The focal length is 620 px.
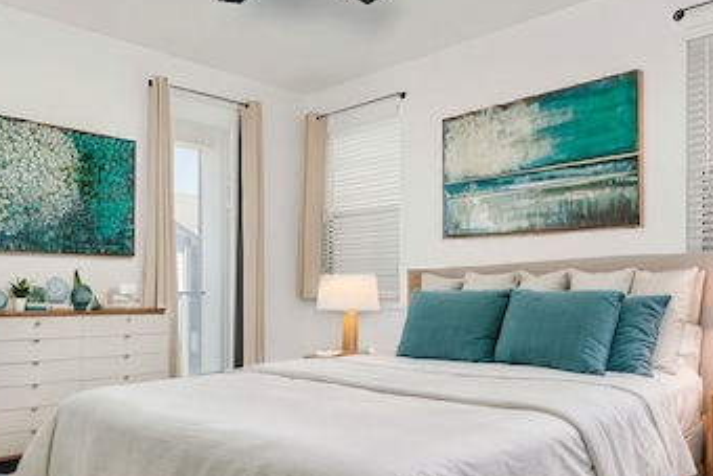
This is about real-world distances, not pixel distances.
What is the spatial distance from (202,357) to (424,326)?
2.22 metres

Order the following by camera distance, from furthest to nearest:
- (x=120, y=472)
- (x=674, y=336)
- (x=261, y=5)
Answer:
(x=261, y=5)
(x=674, y=336)
(x=120, y=472)

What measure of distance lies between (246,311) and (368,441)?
135 inches

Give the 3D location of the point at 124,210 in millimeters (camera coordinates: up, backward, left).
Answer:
(188, -4202, 1640)

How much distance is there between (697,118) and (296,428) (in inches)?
116

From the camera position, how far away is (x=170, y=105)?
15.2 ft

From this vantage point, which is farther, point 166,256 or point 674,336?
point 166,256

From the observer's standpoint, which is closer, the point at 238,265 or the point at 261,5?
the point at 261,5

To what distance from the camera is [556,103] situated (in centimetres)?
409

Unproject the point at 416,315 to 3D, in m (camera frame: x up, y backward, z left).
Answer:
(-0.46, -3.64, -0.33)

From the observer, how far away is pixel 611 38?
395cm

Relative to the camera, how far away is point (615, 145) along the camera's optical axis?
3.86 m

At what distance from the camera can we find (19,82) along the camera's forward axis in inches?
149

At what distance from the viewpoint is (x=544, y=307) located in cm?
318

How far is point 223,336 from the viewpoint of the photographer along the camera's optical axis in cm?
501

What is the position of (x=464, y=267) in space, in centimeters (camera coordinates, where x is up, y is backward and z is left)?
(-22, -436, -71)

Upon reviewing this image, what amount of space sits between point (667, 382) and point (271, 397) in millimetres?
1787

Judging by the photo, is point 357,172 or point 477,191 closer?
point 477,191

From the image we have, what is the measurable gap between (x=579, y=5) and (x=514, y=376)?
2470 mm

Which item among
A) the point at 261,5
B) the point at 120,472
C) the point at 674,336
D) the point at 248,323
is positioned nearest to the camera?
the point at 120,472

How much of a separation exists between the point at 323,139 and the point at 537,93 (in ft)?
6.16

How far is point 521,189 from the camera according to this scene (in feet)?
13.8

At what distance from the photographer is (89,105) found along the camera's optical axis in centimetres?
410
